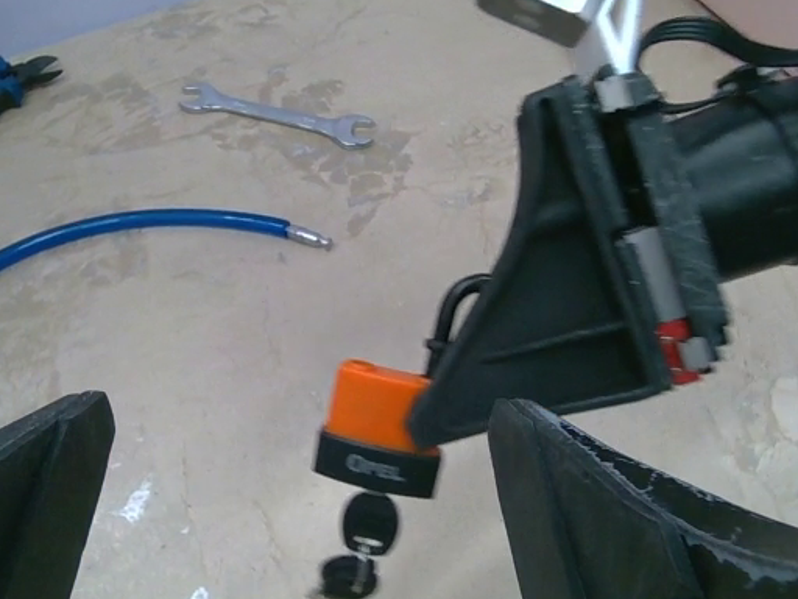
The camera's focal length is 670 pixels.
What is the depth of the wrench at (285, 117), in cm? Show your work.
True span: about 14.2 cm
Opposite edges: (195, 99), (353, 132)
Span in the image = sqrt((353 - 195)^2 + (132 - 99)^2) = 161 px
Depth = focal length * true span / span in the image = 670 * 14.2 / 161 = 59.1 cm
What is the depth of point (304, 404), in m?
0.423
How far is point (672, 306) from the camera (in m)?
0.194
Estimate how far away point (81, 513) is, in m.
0.131
